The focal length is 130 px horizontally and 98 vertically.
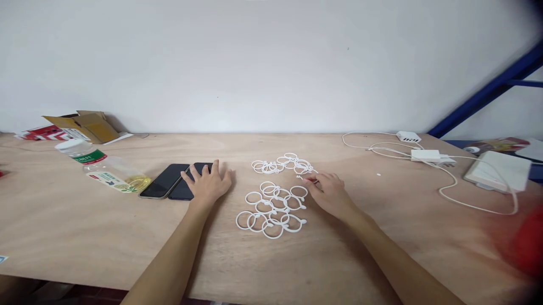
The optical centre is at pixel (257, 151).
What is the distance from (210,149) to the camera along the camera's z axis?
53.1 cm

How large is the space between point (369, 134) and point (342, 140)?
0.150 meters

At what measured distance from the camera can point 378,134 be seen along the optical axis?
1.894ft

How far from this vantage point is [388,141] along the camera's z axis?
53.0cm

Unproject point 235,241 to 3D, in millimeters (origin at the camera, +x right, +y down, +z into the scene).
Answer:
(-42, 233, 256)

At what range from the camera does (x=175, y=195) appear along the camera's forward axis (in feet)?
1.131

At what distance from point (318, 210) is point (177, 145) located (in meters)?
0.604

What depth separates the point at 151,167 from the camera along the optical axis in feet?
1.450

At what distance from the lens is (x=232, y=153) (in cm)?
50.8

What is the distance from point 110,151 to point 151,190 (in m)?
0.354

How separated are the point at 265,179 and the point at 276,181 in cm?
3.4

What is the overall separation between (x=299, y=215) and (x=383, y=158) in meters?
0.400

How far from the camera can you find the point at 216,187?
1.041 feet

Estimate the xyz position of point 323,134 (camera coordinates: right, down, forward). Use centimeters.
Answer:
(30.1, -9.8, 59.0)

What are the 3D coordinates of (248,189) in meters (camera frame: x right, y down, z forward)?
(-0.023, 0.137, 0.353)

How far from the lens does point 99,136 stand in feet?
1.970

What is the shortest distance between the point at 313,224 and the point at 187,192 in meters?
0.318

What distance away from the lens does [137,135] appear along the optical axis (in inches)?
26.81
